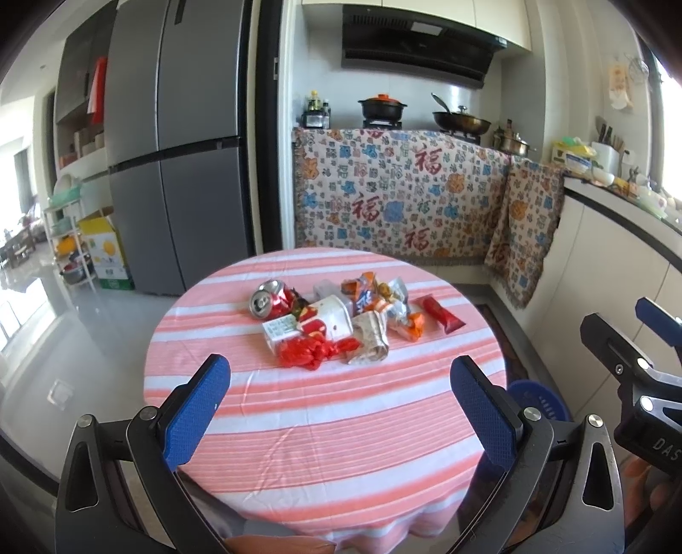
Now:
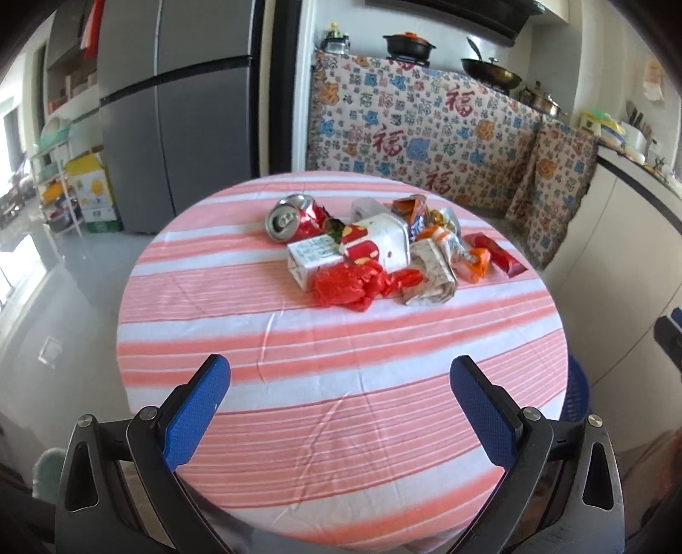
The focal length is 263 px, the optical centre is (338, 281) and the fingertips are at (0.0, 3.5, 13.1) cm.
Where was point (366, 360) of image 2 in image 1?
[312, 403]
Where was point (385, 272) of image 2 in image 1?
[329, 341]
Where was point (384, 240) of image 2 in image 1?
[329, 318]
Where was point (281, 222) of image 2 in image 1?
[260, 304]
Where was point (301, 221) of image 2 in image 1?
[274, 303]
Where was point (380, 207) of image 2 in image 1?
[334, 288]
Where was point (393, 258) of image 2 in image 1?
[338, 330]
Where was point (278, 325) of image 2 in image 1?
[255, 379]
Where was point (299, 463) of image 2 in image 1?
[262, 465]
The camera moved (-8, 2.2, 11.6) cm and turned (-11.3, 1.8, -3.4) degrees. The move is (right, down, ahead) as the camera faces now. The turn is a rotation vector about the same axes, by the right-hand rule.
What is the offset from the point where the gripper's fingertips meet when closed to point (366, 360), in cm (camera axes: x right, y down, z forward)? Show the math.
Same point in image 1: (312, 403)
Lens distortion: small
With the camera's turn undone = (312, 403) rotated by (11.3, -1.8, 3.4) degrees = (300, 343)
Parallax in x = 300 - 366 = -66 px
Pixels from centre = 300 - 338 = -38 px
Depth = (focal length × move right - pixels from centre × move ahead) / parallax = (263 × (-8) - (-38) × 11.6) / (-66) = (-2104 - (-440.8)) / (-66) = -1663.2 / (-66) = 25.2 cm
Right of the camera ≈ 2.7 cm
Down from the camera ≈ 7.8 cm
From the fingertips = (right, down, depth) - fingertips = (2.7, 7.8, 25.2) - (0.0, 3.5, 13.1) = (2.7, 4.3, 12.1) cm
Between the fingers? no
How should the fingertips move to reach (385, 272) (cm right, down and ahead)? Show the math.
Same point in image 1: (329, 341)
Lens distortion: small
With the camera's turn undone = (329, 341) rotated by (11.3, -1.8, 3.4) degrees = (319, 287)
Parallax in x = 319 - 385 = -66 px
Pixels from centre = 319 - 338 = -19 px
Depth = (focal length × move right - pixels from centre × move ahead) / parallax = (263 × (-8) - (-19) × 11.6) / (-66) = (-2104 - (-220.4)) / (-66) = -1883.6 / (-66) = 28.5 cm
Right of the camera = (x - centre x) × depth / focal length = (385 - 338) × 28.5 / 263 = 5.1 cm
Down from the camera = (y - centre y) × depth / focal length = (272 - 281) × 28.5 / 263 = -1.0 cm
From the fingertips = (right, down, depth) - fingertips = (5.1, -1.0, 28.5) - (0.0, 3.5, 13.1) = (5.1, -4.5, 15.4) cm
Between the fingers? no
